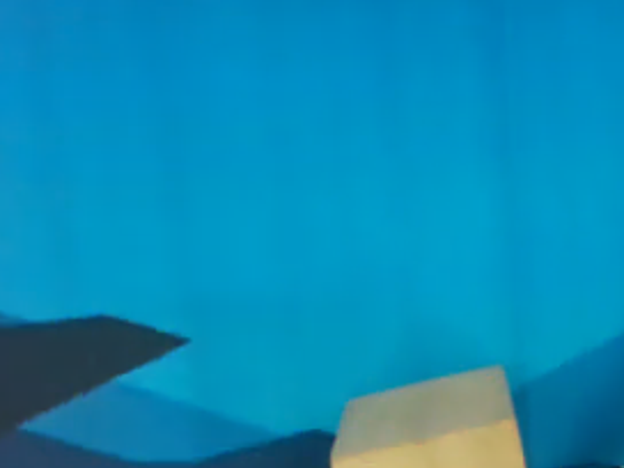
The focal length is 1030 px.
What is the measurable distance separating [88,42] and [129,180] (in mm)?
45

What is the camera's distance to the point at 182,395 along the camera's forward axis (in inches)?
13.93

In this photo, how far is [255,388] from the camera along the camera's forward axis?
0.351 metres

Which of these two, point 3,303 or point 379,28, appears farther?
point 3,303

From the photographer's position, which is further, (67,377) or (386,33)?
(67,377)

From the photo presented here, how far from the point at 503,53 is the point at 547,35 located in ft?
0.050

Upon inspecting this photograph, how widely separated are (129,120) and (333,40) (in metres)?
0.070

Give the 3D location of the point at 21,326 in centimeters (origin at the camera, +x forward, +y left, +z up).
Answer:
(35.6, 9.3, -3.0)

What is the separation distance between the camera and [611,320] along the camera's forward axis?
33.4 centimetres

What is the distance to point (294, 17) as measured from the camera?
0.332m

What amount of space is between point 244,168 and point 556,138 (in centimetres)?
10.1

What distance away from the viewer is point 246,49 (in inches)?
13.18

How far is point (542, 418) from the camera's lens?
0.342 metres

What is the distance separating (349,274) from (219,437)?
0.070 metres

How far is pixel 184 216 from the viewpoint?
34.5 cm

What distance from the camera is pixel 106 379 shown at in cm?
35.6

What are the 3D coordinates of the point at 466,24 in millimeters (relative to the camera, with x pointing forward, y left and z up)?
(326, -49, 67)

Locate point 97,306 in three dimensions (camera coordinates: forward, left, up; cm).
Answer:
(35.2, 6.9, -2.3)

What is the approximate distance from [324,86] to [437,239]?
2.42 inches

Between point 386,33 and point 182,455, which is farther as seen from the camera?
point 182,455

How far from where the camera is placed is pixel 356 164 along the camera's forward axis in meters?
0.336
